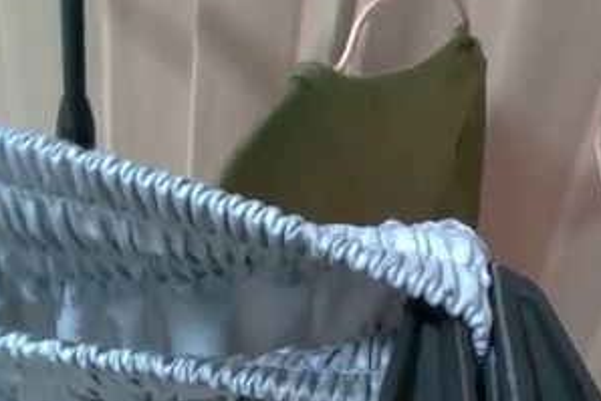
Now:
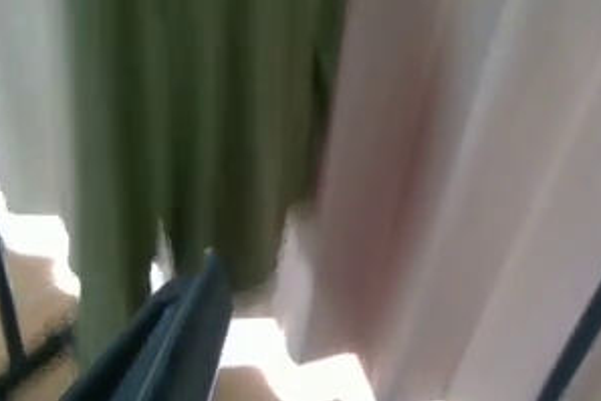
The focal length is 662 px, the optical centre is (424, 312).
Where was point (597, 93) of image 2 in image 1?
out of view
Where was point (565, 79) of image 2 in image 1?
out of view
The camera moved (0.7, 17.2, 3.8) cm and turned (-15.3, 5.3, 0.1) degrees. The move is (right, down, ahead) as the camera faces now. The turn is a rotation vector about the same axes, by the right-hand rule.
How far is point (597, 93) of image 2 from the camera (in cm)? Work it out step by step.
In image 1: out of view, so can't triangulate
Depth ≈ 71.1 cm
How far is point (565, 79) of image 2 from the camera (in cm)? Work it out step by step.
In image 1: out of view, so can't triangulate
Depth ≈ 71.1 cm
